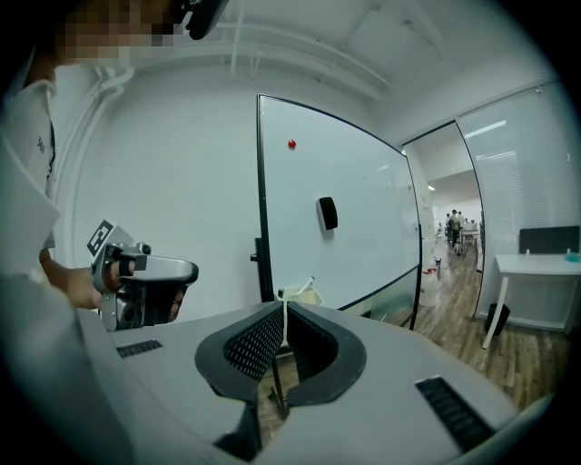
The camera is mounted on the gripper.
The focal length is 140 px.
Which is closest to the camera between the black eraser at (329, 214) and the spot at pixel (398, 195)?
The black eraser at (329, 214)
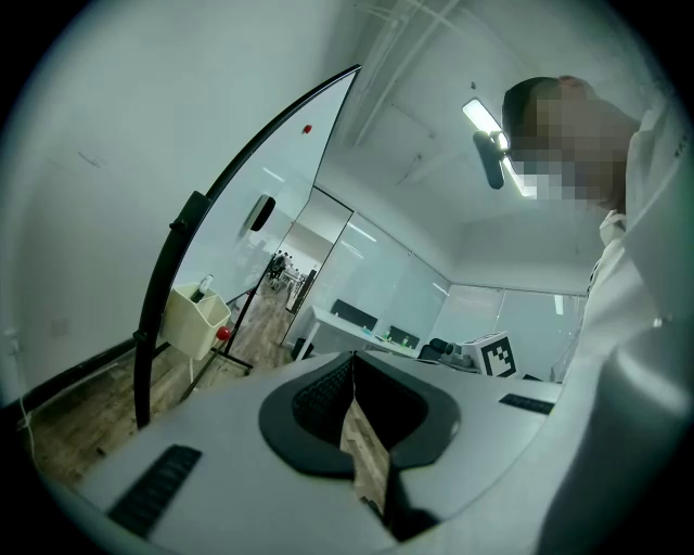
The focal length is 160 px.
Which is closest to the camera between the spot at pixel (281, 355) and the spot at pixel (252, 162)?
The spot at pixel (252, 162)
